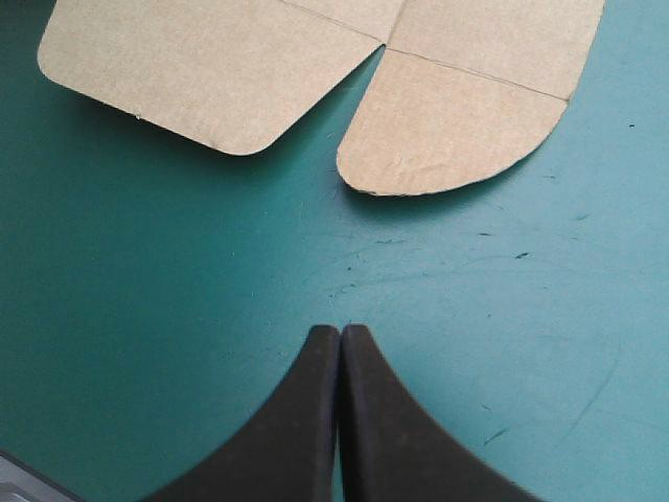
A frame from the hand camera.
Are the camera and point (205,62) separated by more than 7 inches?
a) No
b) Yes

b

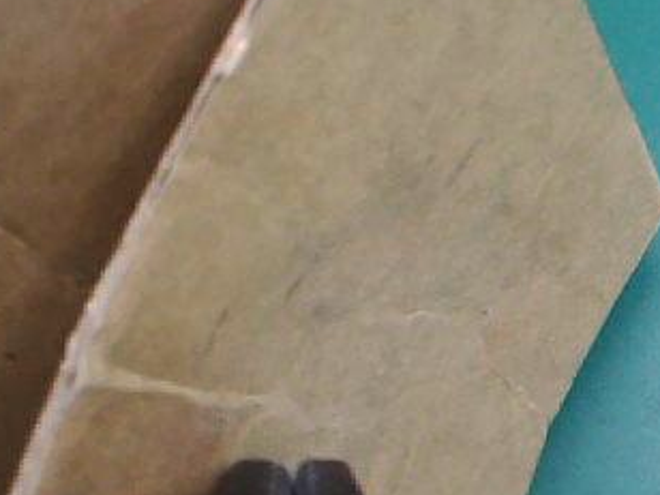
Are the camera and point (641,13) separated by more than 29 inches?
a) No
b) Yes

a

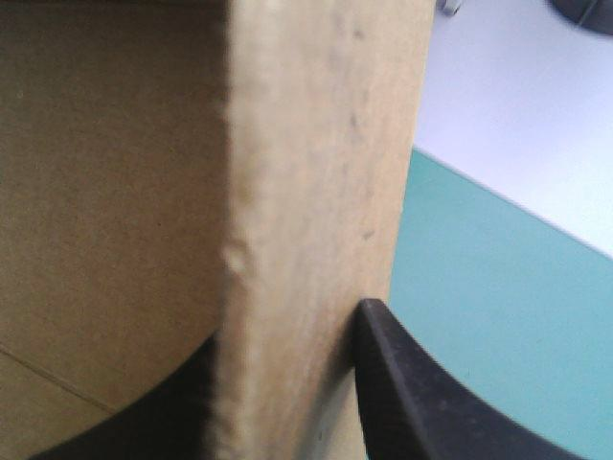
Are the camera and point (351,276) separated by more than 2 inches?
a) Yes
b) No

a

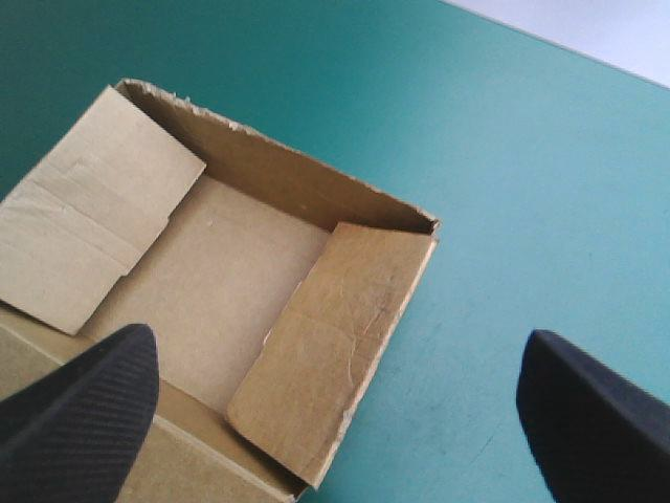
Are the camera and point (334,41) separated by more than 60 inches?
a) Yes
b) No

b

